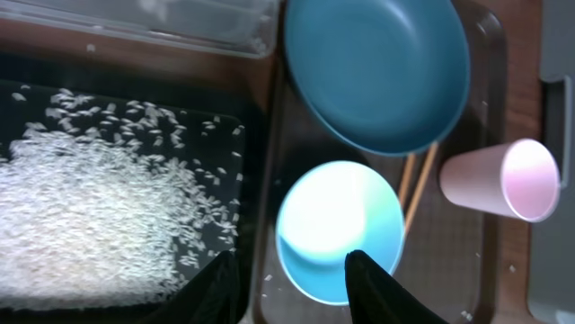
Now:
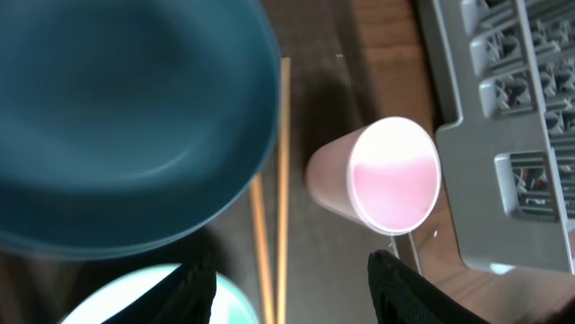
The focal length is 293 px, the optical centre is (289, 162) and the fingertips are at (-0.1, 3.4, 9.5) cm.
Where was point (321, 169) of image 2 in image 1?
[465, 165]
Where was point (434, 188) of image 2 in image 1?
[549, 201]
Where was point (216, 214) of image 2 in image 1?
[395, 154]
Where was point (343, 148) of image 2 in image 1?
[496, 151]
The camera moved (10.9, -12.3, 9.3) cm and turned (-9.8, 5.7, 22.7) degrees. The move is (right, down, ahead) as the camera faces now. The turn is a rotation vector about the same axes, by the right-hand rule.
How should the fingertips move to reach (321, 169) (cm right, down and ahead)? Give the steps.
Match in image 1: (465, 165)
Lens distortion: small
Corrected for the turn = (465, 165) rotated by (9.8, -5.7, -22.7) degrees = (411, 55)
Parallax in y = 55 - 169 = -114 px
Pixels from centre = 55 - 162 = -107 px
Depth = (focal length * move down - pixels from centre * move ahead) / parallax = (293 * (-12.3) - (-107) * 9.3) / (-114) = (-3603.9 - (-995.1)) / (-114) = -2608.8 / (-114) = 22.9 cm
Right of the camera = (x - centre x) * depth / focal length = (321 - 289) * 22.9 / 293 = 2.5 cm
Down from the camera = (y - centre y) * depth / focal length = (169 - 162) * 22.9 / 293 = 0.5 cm
Offset = (right, down, depth) - fingertips = (2.5, 0.5, 22.9) - (-0.1, 3.4, 9.5) = (2.6, -2.9, 13.4) cm
Is that point where the fingertips would close? no
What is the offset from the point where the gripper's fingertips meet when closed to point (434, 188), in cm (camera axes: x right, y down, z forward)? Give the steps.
Match in image 1: (549, 201)
Lens distortion: small
Corrected for the turn = (549, 201) rotated by (9.8, -5.7, -22.7) degrees = (492, 59)
Parallax in y = 59 - 188 = -129 px
Pixels from centre = 59 - 162 = -103 px
Depth = (focal length * move down - pixels from centre * move ahead) / parallax = (293 * (-12.3) - (-103) * 9.3) / (-129) = (-3603.9 - (-957.9)) / (-129) = -2646 / (-129) = 20.5 cm
Right of the camera = (x - centre x) * depth / focal length = (434 - 289) * 20.5 / 293 = 10.1 cm
Down from the camera = (y - centre y) * depth / focal length = (188 - 162) * 20.5 / 293 = 1.8 cm
Offset = (right, down, depth) - fingertips = (10.1, 1.8, 20.5) - (-0.1, 3.4, 9.5) = (10.2, -1.6, 11.0) cm
Is that point where the fingertips would close? no
